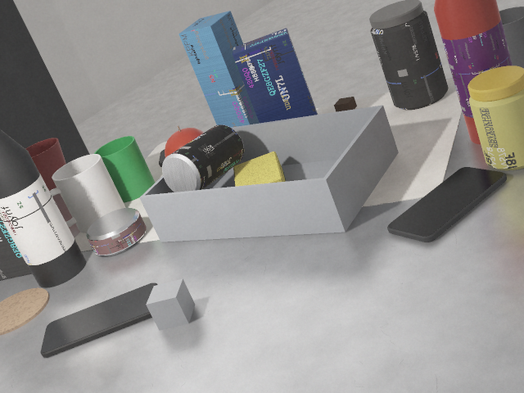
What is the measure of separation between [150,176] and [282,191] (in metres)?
0.42

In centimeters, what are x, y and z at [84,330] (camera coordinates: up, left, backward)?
(-16.5, 21.9, -102.3)

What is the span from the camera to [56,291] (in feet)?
3.85

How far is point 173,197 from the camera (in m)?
1.13

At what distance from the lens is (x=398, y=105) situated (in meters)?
1.29

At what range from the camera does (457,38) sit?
3.382ft

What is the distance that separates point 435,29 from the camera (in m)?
3.70

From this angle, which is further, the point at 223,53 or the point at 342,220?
the point at 223,53

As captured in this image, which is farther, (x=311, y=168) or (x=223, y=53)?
(x=223, y=53)

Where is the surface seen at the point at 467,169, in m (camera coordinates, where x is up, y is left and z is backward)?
(0.033, -0.255, -1.032)

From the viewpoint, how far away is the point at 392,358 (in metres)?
0.78

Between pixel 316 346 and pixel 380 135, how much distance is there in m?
0.38

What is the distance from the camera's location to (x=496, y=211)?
93.8cm

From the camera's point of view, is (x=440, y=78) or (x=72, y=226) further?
(x=72, y=226)

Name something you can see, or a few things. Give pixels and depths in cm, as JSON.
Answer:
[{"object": "cube", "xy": [170, 304], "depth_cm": 95.6}, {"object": "can", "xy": [203, 160], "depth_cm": 114.9}]

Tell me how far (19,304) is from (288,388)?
1.727 ft

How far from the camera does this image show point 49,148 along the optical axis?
4.952ft

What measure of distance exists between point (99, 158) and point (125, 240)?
0.17 metres
